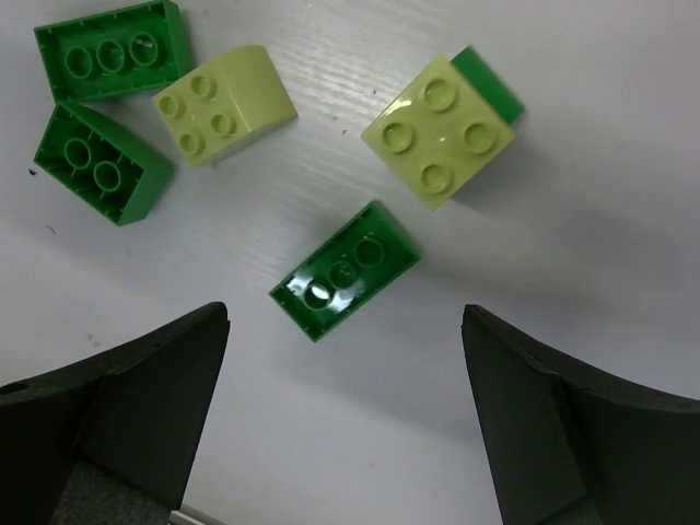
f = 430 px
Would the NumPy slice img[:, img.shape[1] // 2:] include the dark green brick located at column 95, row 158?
No.

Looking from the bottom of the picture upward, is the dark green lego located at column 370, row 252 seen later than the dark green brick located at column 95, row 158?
No.

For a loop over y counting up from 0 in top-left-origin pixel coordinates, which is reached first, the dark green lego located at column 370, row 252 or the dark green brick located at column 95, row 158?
The dark green brick.

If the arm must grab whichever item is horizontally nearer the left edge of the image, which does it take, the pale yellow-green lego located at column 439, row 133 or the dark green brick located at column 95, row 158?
The dark green brick.

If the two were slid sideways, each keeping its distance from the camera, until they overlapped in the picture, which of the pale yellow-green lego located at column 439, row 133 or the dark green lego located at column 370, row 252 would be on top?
The pale yellow-green lego.

